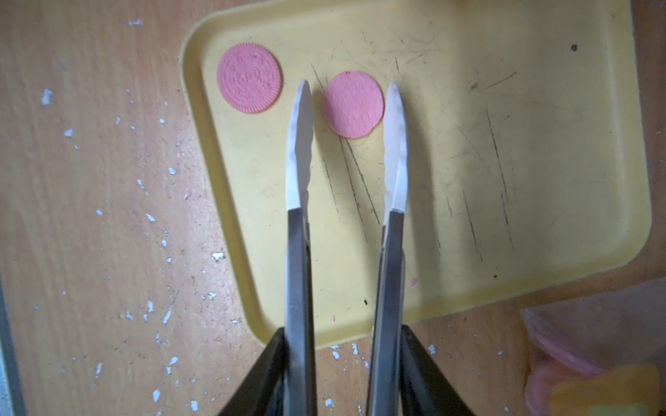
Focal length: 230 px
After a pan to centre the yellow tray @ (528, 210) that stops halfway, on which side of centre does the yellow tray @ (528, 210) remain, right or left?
Right

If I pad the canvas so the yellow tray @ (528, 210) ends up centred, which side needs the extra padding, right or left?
Right

